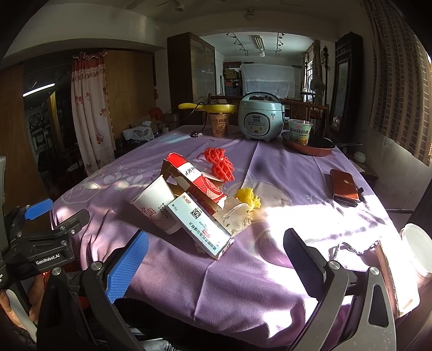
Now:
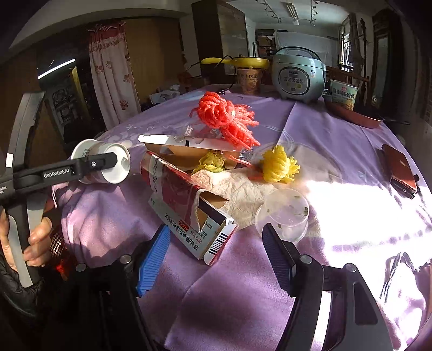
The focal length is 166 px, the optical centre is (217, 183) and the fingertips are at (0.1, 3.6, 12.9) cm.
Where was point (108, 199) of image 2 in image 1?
[132, 229]
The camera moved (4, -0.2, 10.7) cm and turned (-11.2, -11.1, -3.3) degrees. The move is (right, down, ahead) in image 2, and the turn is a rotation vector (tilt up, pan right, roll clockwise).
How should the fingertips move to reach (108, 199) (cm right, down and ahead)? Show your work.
Match in image 1: (132, 229)
Lens distortion: too large to triangulate
Depth ≈ 18.3 cm
Right of the camera ≈ -14.3 cm
Down from the camera ≈ 2.1 cm
From the fingertips = (right, down, depth) − fingertips = (-14.3, 2.1, 18.3) − (0.1, 3.6, 12.9) = (-14.4, -1.5, 5.4) cm
Between the fingers? no
